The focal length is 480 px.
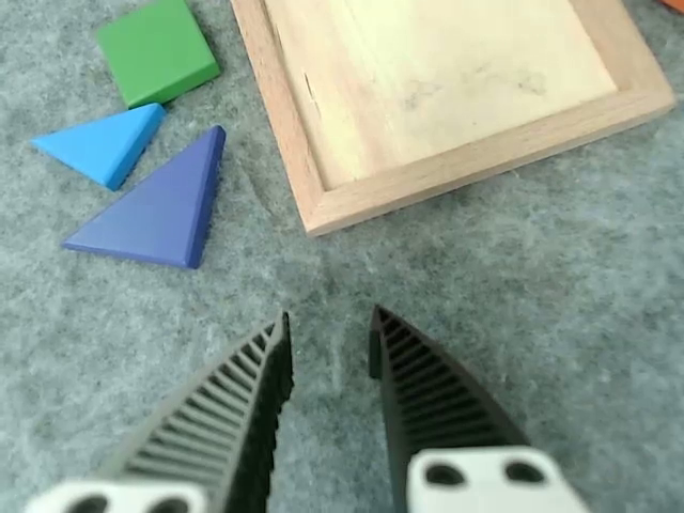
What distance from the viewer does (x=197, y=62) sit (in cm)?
15.6

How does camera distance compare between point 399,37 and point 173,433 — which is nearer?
point 173,433

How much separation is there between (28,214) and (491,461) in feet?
0.535

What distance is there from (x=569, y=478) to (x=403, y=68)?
0.125m

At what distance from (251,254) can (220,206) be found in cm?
1.9

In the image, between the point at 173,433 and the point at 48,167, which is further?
the point at 48,167

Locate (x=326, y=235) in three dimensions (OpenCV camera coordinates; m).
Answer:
(-0.004, -0.007, 0.148)

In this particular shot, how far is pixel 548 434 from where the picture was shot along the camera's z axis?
13.0 cm

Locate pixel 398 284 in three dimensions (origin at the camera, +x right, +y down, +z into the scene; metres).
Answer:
(0.017, 0.008, 0.142)

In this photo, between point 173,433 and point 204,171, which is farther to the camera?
point 204,171

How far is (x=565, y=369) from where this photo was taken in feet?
0.433

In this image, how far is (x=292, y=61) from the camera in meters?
0.153

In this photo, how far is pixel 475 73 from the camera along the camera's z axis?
14.5cm

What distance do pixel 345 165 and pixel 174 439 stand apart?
0.301ft

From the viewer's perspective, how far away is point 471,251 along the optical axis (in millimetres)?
140

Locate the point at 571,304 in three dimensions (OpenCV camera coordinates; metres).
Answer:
(0.064, 0.013, 0.134)

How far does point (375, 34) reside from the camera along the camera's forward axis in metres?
0.152

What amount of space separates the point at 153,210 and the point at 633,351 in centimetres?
14.4

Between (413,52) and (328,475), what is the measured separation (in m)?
0.128

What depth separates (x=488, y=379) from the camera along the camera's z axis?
13.4 centimetres

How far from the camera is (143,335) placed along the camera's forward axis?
151mm
